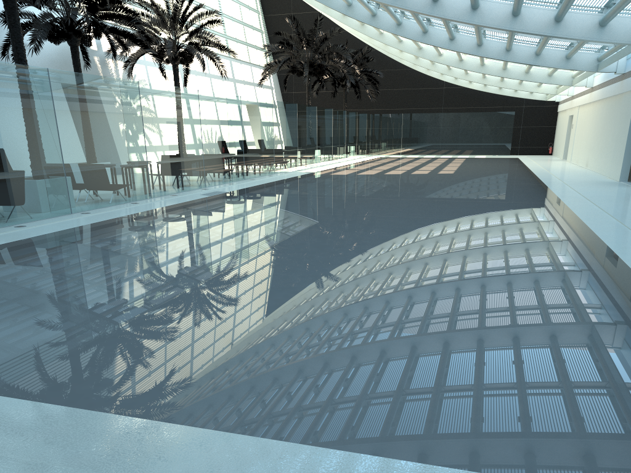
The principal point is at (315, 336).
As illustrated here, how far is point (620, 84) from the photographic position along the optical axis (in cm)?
1762

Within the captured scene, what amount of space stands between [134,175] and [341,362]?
1061 centimetres

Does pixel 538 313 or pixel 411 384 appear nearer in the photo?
pixel 411 384

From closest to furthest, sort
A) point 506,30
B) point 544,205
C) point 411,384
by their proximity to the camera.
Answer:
point 411,384 → point 544,205 → point 506,30

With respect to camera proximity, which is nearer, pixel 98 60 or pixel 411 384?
pixel 411 384

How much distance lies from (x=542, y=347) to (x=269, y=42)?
4001 cm

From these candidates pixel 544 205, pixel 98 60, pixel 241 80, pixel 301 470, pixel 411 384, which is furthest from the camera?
pixel 241 80

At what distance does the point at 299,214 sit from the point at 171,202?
12.2 ft

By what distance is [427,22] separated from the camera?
18437mm

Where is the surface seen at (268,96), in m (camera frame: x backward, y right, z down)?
(-36.51, -3.20, -16.32)

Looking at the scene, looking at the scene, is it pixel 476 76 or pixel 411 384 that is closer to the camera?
pixel 411 384

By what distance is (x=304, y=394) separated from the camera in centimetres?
338

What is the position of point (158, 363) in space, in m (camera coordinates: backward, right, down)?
(-3.86, -1.13, 0.19)

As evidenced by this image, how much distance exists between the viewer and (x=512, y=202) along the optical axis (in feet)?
40.4

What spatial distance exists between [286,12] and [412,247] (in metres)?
36.2

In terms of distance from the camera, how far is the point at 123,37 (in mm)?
17624

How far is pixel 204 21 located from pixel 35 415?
31.7 meters

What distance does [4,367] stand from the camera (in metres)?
3.80

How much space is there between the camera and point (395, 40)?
79.6 feet

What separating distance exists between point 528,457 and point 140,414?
215 centimetres

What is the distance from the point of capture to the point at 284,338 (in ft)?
14.1

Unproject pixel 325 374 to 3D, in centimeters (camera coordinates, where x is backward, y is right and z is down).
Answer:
(-366, 7, 26)

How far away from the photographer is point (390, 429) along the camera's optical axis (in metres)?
2.97
